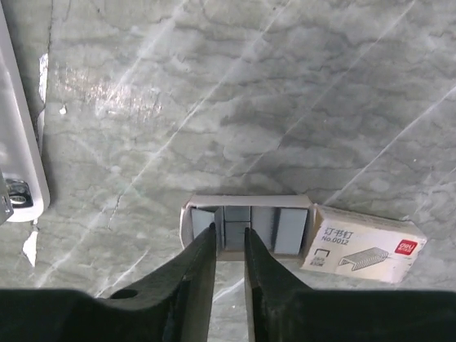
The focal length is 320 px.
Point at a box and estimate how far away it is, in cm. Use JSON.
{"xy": [335, 241], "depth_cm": 14.8}
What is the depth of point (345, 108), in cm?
13.6
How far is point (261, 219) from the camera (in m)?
0.153
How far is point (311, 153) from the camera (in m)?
0.145
